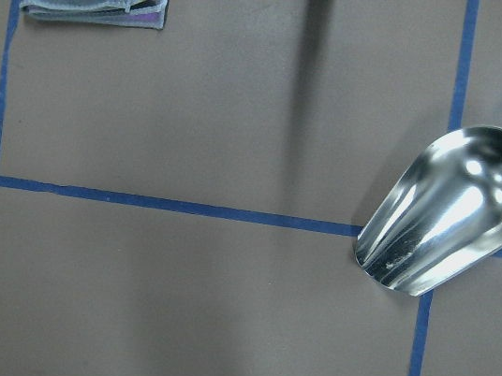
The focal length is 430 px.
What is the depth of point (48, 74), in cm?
39.8
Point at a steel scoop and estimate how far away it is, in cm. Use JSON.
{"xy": [439, 222], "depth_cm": 34.9}
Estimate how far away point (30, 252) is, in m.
0.402
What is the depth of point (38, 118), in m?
0.399
